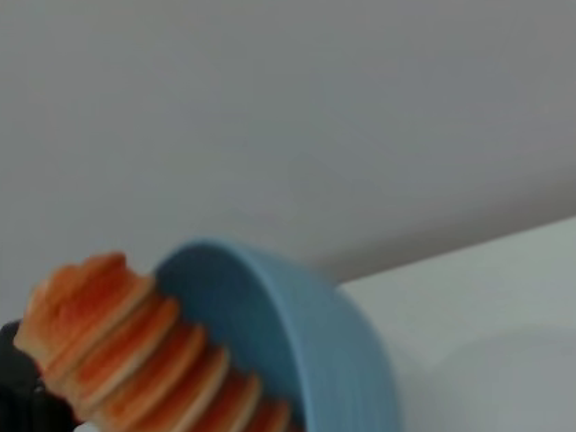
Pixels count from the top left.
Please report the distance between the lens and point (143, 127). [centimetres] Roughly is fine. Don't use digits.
fifty-seven centimetres
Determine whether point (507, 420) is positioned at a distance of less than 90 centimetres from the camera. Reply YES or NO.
YES
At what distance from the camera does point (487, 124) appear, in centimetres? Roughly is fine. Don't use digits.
fifty centimetres
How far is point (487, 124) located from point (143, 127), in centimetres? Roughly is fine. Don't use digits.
twenty-three centimetres
